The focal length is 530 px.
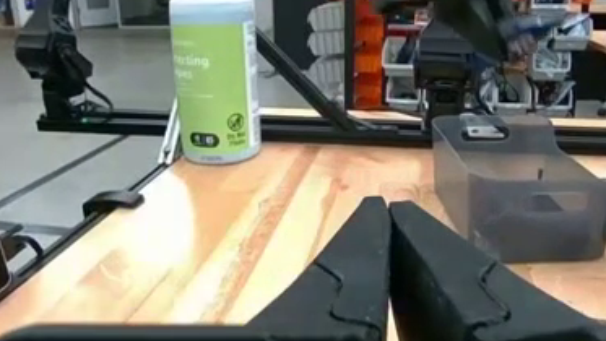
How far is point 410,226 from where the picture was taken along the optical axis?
0.089 meters

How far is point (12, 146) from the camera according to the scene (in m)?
3.255

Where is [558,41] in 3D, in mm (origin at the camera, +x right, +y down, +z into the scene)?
(1057, -534, 2093)

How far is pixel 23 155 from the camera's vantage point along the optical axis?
3.105m

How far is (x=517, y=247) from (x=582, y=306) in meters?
0.070

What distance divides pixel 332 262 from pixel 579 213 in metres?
0.431

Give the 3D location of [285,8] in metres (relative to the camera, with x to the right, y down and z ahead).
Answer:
(-0.145, -1.359, 4.363)

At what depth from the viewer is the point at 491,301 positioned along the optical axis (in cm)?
6.3

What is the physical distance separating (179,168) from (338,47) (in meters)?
1.990

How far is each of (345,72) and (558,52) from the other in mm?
949

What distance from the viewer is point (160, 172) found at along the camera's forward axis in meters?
0.677

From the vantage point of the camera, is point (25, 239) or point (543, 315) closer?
point (543, 315)

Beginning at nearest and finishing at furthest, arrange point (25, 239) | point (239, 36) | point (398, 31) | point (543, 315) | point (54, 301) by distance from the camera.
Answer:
1. point (543, 315)
2. point (54, 301)
3. point (25, 239)
4. point (239, 36)
5. point (398, 31)

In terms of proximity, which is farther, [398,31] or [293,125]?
[398,31]

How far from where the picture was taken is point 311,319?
6.1 centimetres

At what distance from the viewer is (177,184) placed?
0.643 meters

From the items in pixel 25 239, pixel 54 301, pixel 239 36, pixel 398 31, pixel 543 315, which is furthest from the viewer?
pixel 398 31

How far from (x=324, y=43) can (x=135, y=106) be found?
1.855 meters

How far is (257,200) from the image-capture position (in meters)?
0.594

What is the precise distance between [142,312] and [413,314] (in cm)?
36.9

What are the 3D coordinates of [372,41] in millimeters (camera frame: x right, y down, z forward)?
(328, -603, 2412)

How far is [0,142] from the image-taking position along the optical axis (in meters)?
3.319
